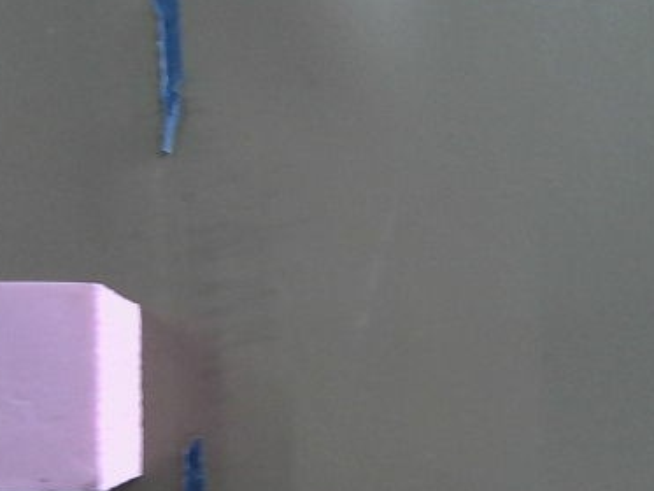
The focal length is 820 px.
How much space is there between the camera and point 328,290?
29.6 centimetres

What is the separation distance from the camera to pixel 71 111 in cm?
30.5

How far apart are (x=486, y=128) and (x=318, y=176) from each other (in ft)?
0.22

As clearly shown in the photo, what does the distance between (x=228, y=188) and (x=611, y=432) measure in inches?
6.50

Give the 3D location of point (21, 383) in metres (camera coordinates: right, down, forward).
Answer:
(-0.086, 0.039, 0.229)

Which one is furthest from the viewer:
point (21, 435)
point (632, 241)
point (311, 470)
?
point (632, 241)

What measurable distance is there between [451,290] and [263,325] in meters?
0.07

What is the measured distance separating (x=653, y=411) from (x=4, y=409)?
0.22 metres

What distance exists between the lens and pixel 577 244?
0.993ft

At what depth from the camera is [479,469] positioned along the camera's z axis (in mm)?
286

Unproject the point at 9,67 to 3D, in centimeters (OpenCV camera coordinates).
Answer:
(-11.6, -6.5, 30.8)

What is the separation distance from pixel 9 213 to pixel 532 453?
8.14 inches

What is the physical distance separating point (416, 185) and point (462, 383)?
2.95 inches

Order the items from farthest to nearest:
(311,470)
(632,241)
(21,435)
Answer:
1. (632,241)
2. (311,470)
3. (21,435)

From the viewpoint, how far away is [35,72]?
0.31m

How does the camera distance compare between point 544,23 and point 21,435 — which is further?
point 544,23

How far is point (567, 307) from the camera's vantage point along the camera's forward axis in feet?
0.98

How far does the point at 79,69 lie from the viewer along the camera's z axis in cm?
30.9

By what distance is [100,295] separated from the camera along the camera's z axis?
9.27 inches

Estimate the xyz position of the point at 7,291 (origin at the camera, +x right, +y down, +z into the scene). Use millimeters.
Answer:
(-91, 13, 233)

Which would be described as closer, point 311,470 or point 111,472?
point 111,472

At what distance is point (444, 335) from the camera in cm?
29.4

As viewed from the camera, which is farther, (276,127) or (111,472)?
(276,127)
